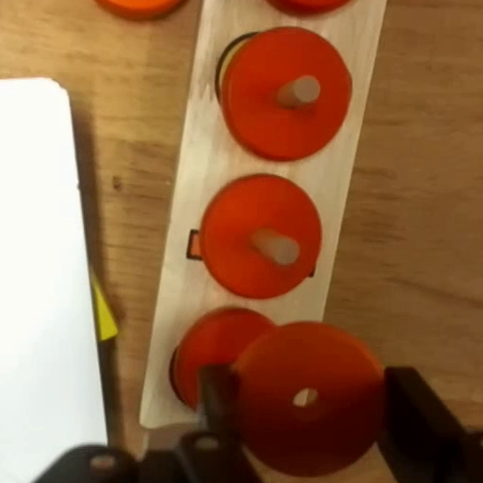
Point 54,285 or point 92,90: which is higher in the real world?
point 54,285
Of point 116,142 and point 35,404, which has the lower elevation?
point 116,142
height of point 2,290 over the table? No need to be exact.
approximately 1 in
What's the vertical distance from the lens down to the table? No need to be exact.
approximately 9 in
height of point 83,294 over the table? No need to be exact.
approximately 1 in
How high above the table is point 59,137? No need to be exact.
approximately 1 in
